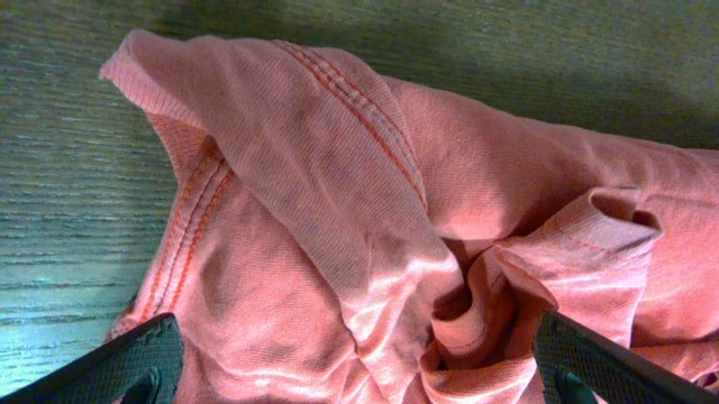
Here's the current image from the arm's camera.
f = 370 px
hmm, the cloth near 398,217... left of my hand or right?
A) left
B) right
B
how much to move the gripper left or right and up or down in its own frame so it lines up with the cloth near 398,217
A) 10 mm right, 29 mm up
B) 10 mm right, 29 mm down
A
